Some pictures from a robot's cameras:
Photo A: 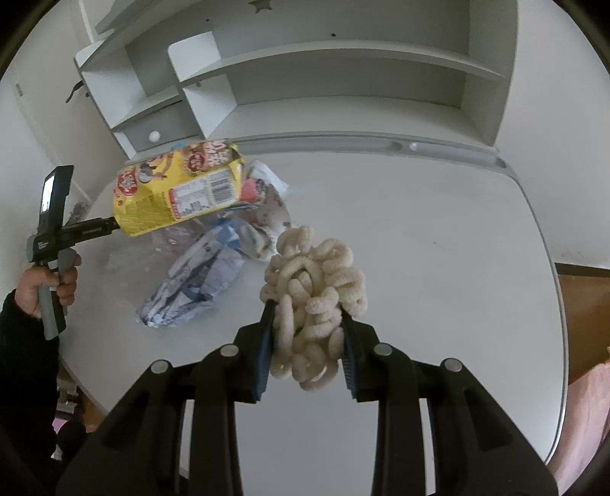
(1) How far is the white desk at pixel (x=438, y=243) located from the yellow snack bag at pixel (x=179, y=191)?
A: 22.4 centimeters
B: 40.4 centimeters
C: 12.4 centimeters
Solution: A
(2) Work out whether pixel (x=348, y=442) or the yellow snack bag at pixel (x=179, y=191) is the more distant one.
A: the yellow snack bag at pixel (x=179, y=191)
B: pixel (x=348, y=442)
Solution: A
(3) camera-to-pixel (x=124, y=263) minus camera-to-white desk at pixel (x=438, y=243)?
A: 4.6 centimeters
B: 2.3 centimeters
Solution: A
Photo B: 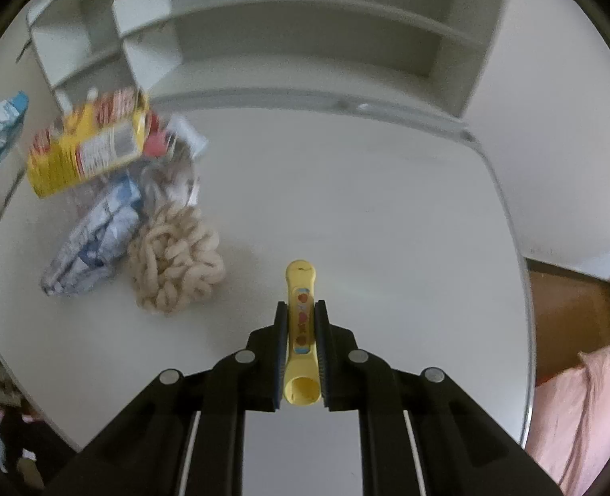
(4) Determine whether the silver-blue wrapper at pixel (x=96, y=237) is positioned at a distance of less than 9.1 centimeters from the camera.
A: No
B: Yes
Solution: A
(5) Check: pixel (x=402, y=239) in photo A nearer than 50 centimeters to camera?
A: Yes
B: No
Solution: A
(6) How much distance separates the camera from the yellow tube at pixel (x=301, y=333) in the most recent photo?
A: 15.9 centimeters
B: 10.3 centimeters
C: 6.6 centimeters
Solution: B
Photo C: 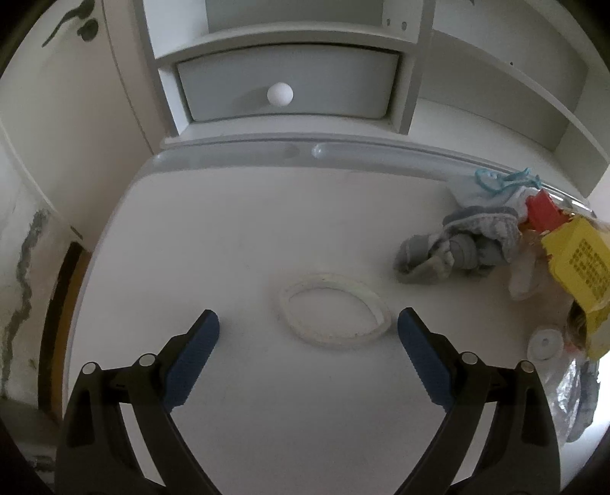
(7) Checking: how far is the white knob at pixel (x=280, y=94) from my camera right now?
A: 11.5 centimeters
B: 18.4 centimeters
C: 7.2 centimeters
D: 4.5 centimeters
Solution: B
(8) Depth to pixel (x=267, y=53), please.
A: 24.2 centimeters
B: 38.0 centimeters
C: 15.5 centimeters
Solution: C
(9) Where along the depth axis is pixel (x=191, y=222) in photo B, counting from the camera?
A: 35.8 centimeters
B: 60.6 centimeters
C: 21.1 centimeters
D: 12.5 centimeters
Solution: D
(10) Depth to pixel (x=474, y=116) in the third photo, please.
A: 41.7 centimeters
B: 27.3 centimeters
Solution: B
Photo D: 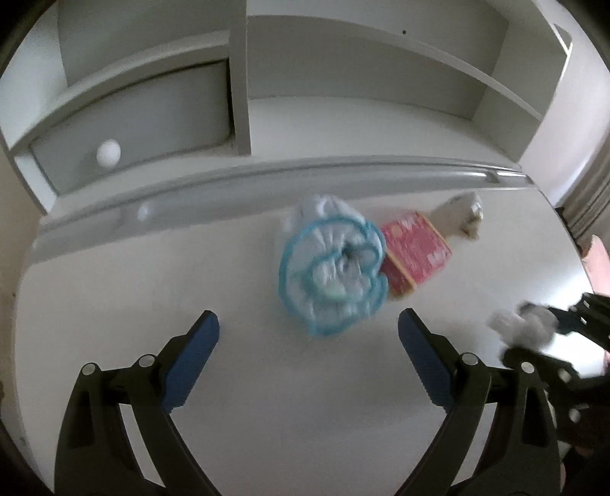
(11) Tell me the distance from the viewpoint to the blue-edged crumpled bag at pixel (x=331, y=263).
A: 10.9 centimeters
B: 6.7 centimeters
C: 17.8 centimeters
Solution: A
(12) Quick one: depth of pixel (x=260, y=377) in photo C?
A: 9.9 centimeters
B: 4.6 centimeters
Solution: A
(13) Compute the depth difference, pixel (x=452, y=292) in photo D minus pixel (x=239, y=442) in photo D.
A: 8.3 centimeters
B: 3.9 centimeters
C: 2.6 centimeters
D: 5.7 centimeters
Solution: D
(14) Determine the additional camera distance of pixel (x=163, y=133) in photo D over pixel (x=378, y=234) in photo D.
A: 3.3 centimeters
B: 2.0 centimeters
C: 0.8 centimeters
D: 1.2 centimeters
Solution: A
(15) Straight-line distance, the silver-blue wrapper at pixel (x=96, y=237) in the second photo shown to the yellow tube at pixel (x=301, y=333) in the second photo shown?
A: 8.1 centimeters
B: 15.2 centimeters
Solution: B
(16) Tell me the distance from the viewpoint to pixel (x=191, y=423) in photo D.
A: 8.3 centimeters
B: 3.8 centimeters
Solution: A
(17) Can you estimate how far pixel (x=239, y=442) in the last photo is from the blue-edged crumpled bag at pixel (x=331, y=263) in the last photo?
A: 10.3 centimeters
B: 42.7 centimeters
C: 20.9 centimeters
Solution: A
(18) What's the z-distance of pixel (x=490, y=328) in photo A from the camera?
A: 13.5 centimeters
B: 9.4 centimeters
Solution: A
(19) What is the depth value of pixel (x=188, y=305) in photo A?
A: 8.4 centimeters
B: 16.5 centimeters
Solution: B
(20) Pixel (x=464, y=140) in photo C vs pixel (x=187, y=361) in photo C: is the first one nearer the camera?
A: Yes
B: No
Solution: B
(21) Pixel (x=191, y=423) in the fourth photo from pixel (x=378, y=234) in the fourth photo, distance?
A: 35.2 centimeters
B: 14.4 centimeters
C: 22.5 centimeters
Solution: B
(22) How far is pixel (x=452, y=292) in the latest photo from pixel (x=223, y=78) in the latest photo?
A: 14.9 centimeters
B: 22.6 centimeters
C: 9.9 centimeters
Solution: B
